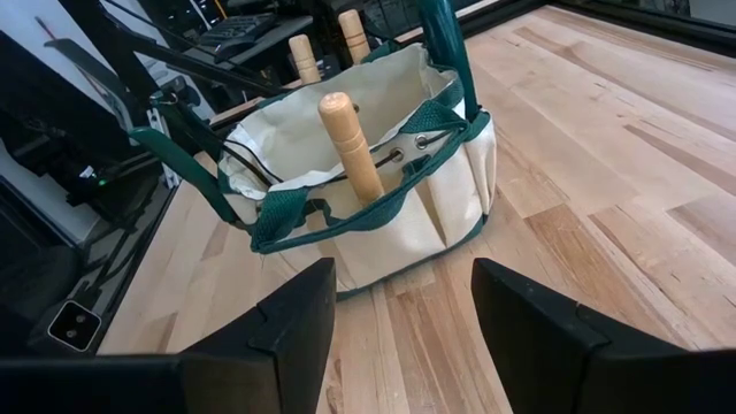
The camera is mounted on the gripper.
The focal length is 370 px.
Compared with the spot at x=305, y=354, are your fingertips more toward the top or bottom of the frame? Top.
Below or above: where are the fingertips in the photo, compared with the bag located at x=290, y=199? Below.
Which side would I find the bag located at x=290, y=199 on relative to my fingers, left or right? Left.
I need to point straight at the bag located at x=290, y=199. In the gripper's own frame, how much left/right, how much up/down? Left 0.064 meters / down 0.021 meters.
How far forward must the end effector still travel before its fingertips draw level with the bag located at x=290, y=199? 0.122 meters.
